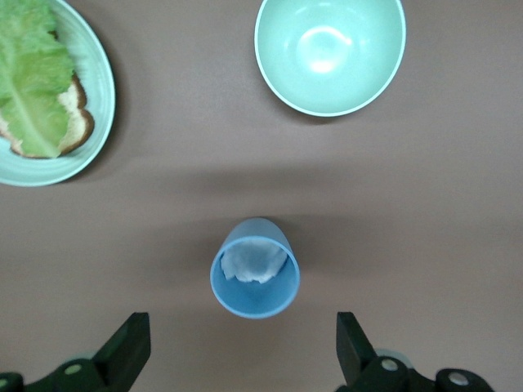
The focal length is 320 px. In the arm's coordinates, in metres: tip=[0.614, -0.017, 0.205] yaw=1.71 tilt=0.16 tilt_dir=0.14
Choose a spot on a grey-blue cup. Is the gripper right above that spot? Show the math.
Grey-blue cup: pixel (251, 300)
Going straight down, the gripper lands at: (252, 235)
Offset right in the picture ≈ -0.003 m
Offset up in the picture ≈ -0.073 m
Picture right, in the arm's axes = (cos(yaw), sin(yaw)) = (cos(1.71), sin(1.71)) = (-0.139, 0.990)
Picture up, in the arm's axes = (-sin(yaw), cos(yaw)) = (-0.990, -0.139)
Move = offset right · picture right + offset up · picture up = -0.003 · (-0.139, 0.990) + (-0.073) · (-0.990, -0.139) = (0.073, 0.007) m
Target = tip + move = (0.614, -0.017) + (0.073, 0.007) = (0.687, -0.010) m
Length of the move = √(0.073² + 0.007²) = 0.073 m
Lined up (within 0.02 m)? 0.073 ≥ 0.02, so no
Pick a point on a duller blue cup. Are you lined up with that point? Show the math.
Duller blue cup: pixel (257, 253)
Going straight down, the gripper lands at: (252, 235)
Offset right in the picture ≈ 0.002 m
Offset up in the picture ≈ -0.041 m
Picture right, in the arm's axes = (cos(yaw), sin(yaw)) = (cos(1.71), sin(1.71)) = (-0.139, 0.990)
Picture up, in the arm's axes = (-sin(yaw), cos(yaw)) = (-0.990, -0.139)
Move = offset right · picture right + offset up · picture up = 0.002 · (-0.139, 0.990) + (-0.041) · (-0.990, -0.139) = (0.040, 0.008) m
Target = tip + move = (0.614, -0.017) + (0.040, 0.008) = (0.654, -0.009) m
Length of the move = √(0.040² + 0.008²) = 0.041 m
Lined up (within 0.02 m)? 0.041 ≥ 0.02, so no
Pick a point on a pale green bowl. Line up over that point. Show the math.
Pale green bowl: pixel (329, 55)
Going straight down, the gripper lands at: (252, 235)
Offset right in the picture ≈ 0.082 m
Offset up in the picture ≈ 0.164 m
Picture right, in the arm's axes = (cos(yaw), sin(yaw)) = (cos(1.71), sin(1.71)) = (-0.139, 0.990)
Picture up, in the arm's axes = (-sin(yaw), cos(yaw)) = (-0.990, -0.139)
Move = offset right · picture right + offset up · picture up = 0.082 · (-0.139, 0.990) + 0.164 · (-0.990, -0.139) = (-0.174, 0.058) m
Target = tip + move = (0.614, -0.017) + (-0.174, 0.058) = (0.440, 0.041) m
Length of the move = √((-0.174)² + 0.058²) = 0.183 m
Lined up to begin with (within 0.02 m)? 0.183 ≥ 0.02, so no
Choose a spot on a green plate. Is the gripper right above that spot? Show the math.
Green plate: pixel (22, 171)
Going straight down, the gripper lands at: (252, 235)
Offset right in the picture ≈ -0.255 m
Offset up in the picture ≈ 0.050 m
Picture right, in the arm's axes = (cos(yaw), sin(yaw)) = (cos(1.71), sin(1.71)) = (-0.139, 0.990)
Picture up, in the arm's axes = (-sin(yaw), cos(yaw)) = (-0.990, -0.139)
Move = offset right · picture right + offset up · picture up = -0.255 · (-0.139, 0.990) + 0.050 · (-0.990, -0.139) = (-0.014, -0.259) m
Target = tip + move = (0.614, -0.017) + (-0.014, -0.259) = (0.600, -0.276) m
Length of the move = √((-0.014)² + (-0.259)²) = 0.259 m
Lined up (within 0.02 m)? 0.259 ≥ 0.02, so no
